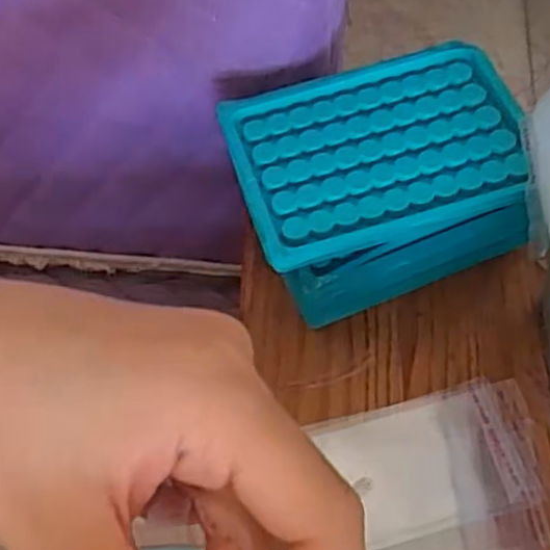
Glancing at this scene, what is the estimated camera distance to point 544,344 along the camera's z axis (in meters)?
0.374

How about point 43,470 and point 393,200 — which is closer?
point 43,470

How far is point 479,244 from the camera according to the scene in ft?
1.224

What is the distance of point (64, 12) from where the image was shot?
37.2 cm

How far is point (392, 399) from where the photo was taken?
367 mm

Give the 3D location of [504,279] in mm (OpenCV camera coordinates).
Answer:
(119, 2, 391)

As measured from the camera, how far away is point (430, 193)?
0.329 metres

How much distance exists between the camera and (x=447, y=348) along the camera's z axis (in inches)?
14.87

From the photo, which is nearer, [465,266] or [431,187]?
[431,187]

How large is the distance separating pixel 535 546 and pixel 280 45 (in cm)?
26.5

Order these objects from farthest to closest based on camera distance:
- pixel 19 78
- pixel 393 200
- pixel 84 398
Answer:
pixel 19 78 → pixel 393 200 → pixel 84 398

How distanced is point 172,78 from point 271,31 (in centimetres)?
5.8

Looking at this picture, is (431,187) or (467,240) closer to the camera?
(431,187)

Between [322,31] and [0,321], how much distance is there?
274 mm

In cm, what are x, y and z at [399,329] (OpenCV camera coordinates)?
(6.4, 2.8, 38.3)

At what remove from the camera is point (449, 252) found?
36.7cm

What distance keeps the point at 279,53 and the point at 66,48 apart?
11.0 cm

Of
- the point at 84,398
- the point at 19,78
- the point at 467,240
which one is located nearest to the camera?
the point at 84,398

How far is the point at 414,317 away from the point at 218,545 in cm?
25.4

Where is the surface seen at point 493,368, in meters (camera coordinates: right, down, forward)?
(0.108, 0.047, 0.370)

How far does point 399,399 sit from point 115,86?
22.1cm

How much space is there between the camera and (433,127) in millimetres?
349

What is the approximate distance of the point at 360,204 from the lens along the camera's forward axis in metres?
0.328
